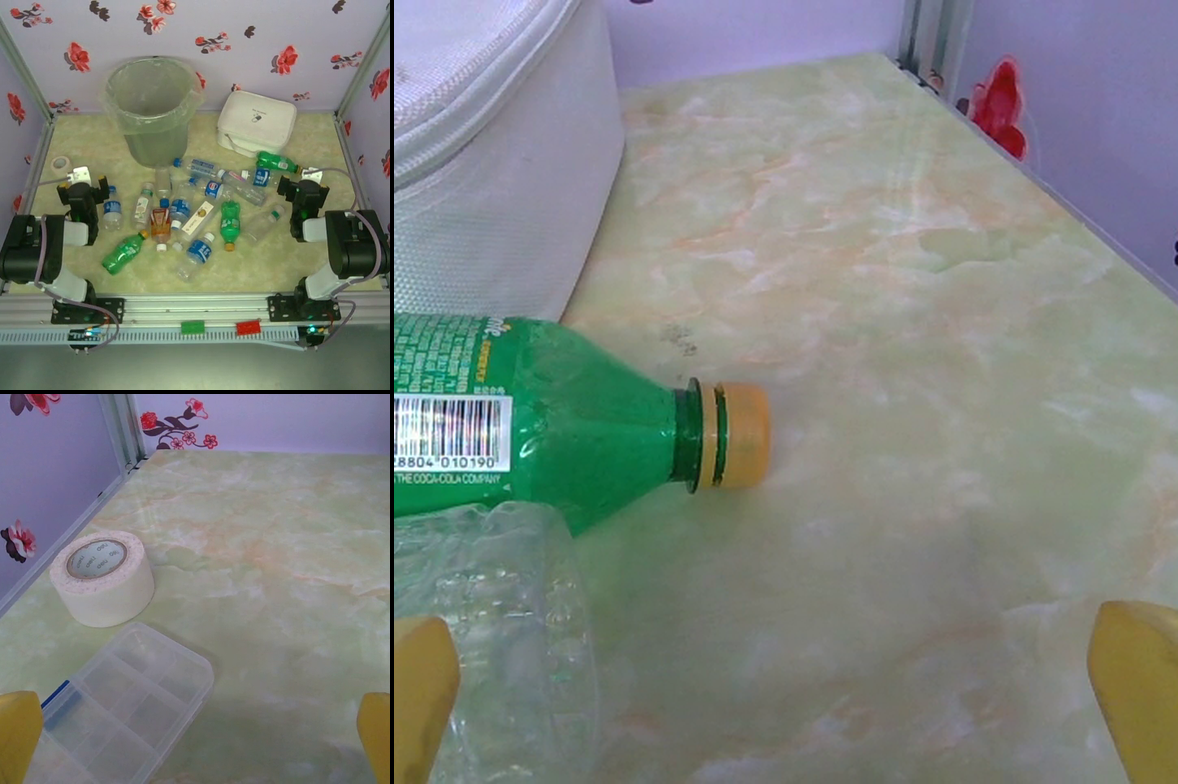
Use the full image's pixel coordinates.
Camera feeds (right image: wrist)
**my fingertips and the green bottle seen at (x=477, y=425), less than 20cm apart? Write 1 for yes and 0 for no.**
1

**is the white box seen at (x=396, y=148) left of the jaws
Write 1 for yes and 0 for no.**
1

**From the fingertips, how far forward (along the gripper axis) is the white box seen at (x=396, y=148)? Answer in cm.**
9.1

